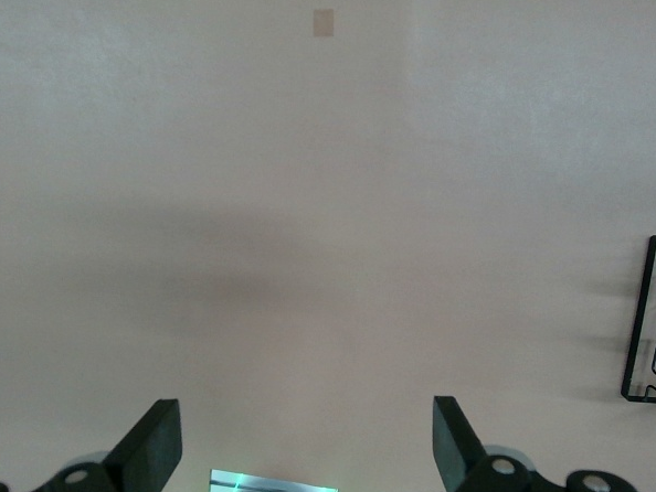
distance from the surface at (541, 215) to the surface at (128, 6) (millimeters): 567
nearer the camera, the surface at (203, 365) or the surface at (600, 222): surface at (600, 222)
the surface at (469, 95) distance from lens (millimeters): 504
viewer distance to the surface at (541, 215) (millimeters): 528
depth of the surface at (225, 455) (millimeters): 638
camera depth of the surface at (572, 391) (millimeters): 574
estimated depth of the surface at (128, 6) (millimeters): 515
